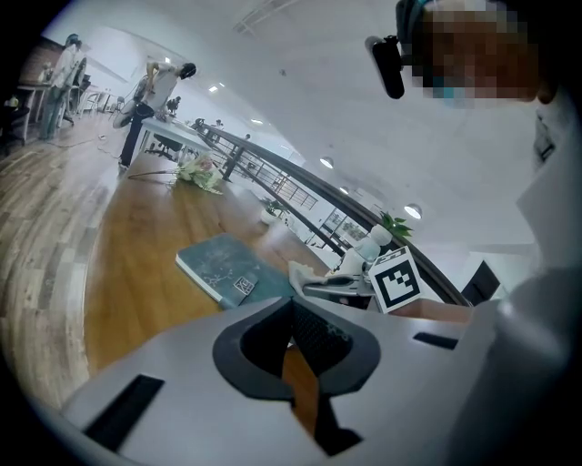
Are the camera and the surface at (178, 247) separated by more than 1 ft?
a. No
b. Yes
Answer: a
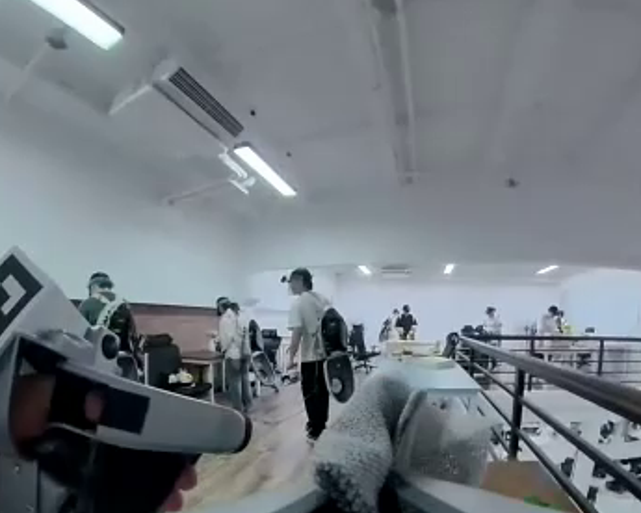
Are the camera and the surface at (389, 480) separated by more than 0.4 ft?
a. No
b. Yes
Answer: a
